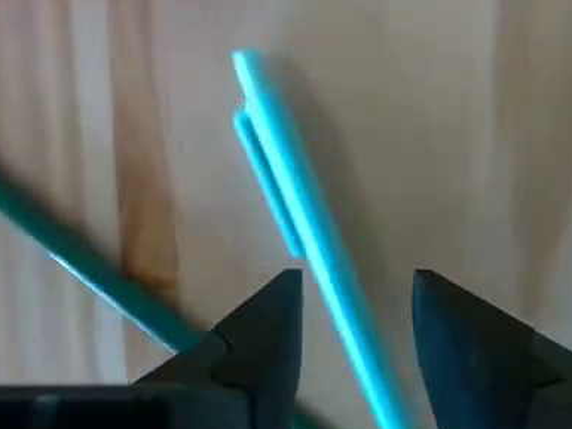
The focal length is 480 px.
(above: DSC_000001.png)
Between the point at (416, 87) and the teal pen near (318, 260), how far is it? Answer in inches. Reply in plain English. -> My estimate is 1.9 inches.
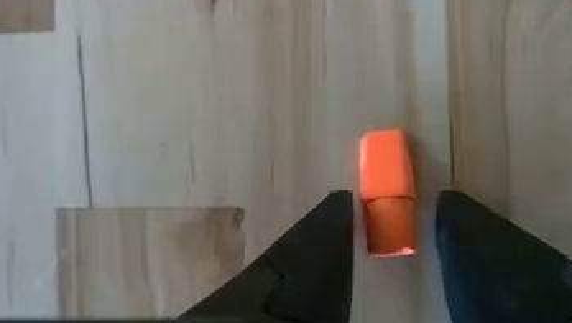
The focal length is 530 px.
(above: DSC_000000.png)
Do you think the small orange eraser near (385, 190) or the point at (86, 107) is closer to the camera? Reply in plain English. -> The small orange eraser near (385, 190) sits closer.
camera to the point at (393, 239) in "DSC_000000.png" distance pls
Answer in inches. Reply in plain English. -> Roughly 3.8 inches.
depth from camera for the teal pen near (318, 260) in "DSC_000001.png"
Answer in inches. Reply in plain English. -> About 4.7 inches.
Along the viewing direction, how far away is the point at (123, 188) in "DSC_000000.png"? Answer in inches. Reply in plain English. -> I'd estimate 4.7 inches.
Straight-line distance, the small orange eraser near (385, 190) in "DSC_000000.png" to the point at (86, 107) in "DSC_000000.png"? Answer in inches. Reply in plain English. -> Close to 2.7 inches.
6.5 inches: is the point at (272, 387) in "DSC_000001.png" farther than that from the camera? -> No
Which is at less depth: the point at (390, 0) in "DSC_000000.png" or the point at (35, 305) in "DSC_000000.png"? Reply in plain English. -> That would be the point at (390, 0) in "DSC_000000.png".
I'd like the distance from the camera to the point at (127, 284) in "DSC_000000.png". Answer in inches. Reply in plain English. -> 4.8 inches, roughly.
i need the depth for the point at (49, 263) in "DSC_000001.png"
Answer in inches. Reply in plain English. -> Its depth is about 5.1 inches.
